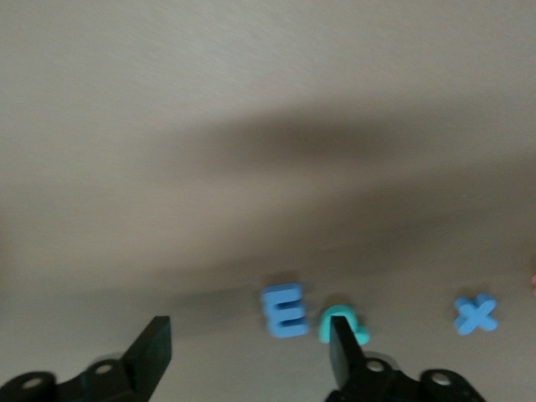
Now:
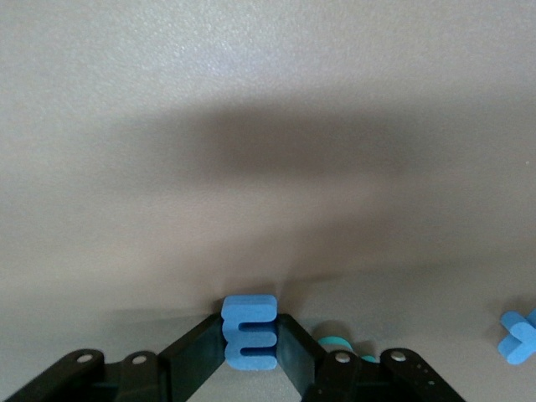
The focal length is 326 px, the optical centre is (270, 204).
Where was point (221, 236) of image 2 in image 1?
[261, 244]
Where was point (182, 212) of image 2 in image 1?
[236, 228]
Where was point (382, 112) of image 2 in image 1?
[368, 164]
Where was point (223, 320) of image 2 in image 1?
[262, 303]
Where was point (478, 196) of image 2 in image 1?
[434, 217]
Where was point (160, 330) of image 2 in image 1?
[216, 308]
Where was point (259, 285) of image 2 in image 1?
[285, 277]
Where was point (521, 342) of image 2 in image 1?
[468, 318]
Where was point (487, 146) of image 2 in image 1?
[439, 185]
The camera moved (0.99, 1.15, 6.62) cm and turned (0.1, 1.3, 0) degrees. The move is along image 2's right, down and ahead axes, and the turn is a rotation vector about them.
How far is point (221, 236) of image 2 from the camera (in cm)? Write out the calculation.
Match in image 1: (261, 244)
Lens distortion: small
Without the rotation = (261, 244) rotated by (-0.1, -1.3, 0) degrees = (254, 245)
Shift in x = 254 − 221 = 33 px
Pixels from centre = 254 − 270 = -16 px
Depth = (focal length × move right − pixels from centre × move ahead) ÷ shift = (326 × 0.99 − (-16) × 6.62) ÷ 33 = (322.74 − (-105.92)) ÷ 33 = 428.66 ÷ 33 = 13.0 cm
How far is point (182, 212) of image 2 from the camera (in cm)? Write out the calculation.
Match in image 1: (236, 228)
Lens distortion: small
Without the rotation = (236, 228) rotated by (-0.1, -1.3, 0) degrees = (228, 229)
Shift in x = 228 − 182 = 46 px
Pixels from centre = 228 − 270 = -42 px
Depth = (focal length × move right − pixels from centre × move ahead) ÷ shift = (326 × 0.99 − (-42) × 6.62) ÷ 46 = (322.74 − (-278.04)) ÷ 46 = 600.78 ÷ 46 = 13.1 cm
